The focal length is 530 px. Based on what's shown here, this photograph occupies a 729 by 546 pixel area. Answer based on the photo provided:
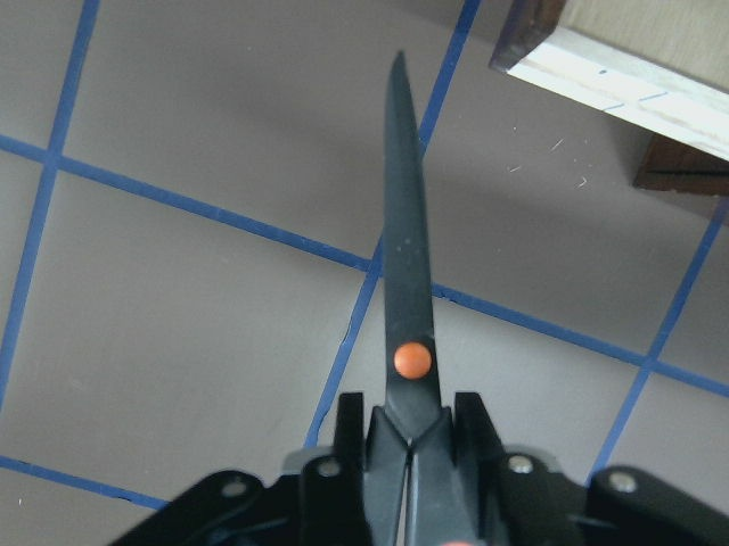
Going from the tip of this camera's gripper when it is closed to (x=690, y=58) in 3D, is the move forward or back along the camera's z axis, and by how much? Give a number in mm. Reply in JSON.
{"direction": "forward", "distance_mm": 42}

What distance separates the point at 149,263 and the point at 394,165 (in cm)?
28.8

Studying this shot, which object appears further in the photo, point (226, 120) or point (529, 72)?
point (226, 120)

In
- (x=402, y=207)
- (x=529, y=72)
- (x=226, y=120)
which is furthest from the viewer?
(x=226, y=120)

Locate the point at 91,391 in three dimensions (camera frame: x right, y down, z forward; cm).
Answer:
(-21.3, 9.2, 40.4)

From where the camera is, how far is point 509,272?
1.334 ft

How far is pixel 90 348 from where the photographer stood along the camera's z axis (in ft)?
1.306

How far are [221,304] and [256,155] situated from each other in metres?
0.114

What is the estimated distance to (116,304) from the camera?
39.3cm

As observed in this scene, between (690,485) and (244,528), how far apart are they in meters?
0.477

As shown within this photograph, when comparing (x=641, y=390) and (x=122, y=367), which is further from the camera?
(x=641, y=390)

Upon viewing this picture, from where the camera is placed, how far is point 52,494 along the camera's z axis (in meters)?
0.415

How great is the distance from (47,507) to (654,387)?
0.499m

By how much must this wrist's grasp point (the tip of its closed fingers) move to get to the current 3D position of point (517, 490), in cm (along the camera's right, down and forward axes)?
(1.8, -1.5, -5.6)

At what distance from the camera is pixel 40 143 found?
0.370m

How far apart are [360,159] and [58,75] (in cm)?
21.7

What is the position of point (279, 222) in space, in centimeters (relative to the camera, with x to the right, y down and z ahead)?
(-6.6, -3.7, 38.9)

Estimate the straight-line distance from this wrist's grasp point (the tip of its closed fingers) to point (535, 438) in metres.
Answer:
0.309

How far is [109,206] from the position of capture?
14.96 inches

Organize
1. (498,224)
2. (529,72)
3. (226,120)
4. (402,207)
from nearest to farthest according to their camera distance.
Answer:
(402,207) → (529,72) → (226,120) → (498,224)

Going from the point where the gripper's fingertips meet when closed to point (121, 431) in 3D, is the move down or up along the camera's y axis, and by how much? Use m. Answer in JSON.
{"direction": "down", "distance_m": 0.067}

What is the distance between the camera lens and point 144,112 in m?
0.371

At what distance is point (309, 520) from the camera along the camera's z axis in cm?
9.0

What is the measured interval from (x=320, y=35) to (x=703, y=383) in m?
0.409

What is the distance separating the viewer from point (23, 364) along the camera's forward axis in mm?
397

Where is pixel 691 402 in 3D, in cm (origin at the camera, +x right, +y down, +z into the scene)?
(26.7, 10.8, 43.5)

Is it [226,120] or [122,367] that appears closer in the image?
[226,120]
